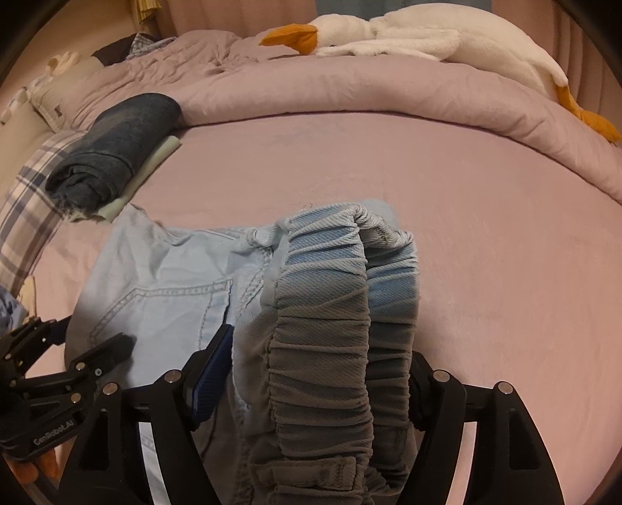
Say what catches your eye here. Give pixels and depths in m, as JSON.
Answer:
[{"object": "bunched elastic waistband", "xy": [331, 310], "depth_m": 0.069}]

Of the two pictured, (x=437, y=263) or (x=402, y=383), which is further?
(x=437, y=263)

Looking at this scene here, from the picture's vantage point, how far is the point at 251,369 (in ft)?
0.251

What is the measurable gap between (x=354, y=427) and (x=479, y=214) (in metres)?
0.178

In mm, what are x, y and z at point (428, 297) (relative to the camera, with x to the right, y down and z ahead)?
(71, 20, 129)

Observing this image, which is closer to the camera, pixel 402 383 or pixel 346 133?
pixel 402 383

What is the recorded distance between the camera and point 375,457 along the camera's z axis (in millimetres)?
67

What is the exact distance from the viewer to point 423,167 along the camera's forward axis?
0.628 ft

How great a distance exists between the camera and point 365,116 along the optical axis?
0.260m

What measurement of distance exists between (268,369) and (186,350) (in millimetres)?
72

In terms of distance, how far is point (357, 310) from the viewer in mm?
68

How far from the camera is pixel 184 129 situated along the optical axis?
1.148 feet

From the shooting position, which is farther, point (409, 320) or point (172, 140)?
point (172, 140)

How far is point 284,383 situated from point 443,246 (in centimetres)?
13.5

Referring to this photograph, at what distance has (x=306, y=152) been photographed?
22.8cm

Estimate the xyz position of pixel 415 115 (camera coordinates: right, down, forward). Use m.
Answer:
(0.139, -0.194, 0.247)

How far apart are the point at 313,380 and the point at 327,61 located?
1.284ft

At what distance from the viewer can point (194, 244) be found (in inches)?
5.87
